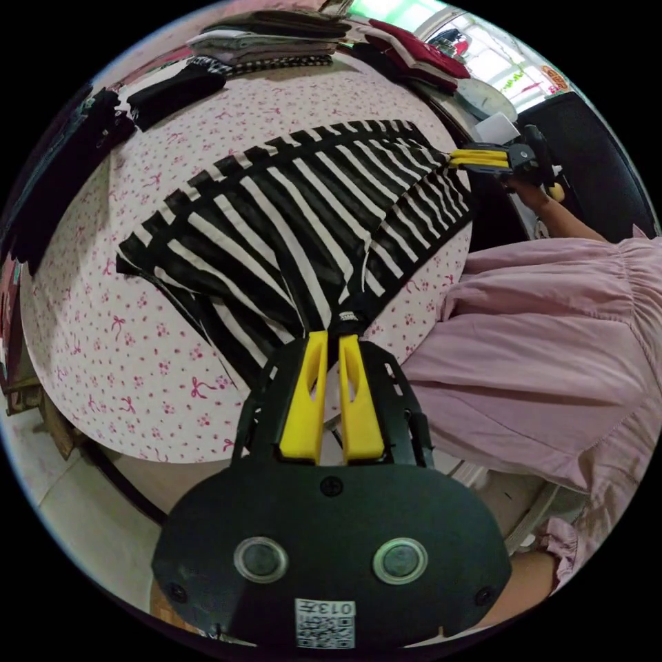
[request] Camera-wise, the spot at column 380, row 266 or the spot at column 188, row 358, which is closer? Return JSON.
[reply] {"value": "spot at column 188, row 358"}
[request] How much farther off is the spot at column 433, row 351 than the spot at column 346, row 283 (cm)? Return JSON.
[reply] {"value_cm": 5.8}
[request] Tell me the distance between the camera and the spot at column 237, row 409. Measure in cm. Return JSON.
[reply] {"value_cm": 23.9}
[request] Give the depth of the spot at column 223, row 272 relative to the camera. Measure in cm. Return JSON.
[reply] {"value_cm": 21.3}
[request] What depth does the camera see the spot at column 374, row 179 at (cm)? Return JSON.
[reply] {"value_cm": 26.3}
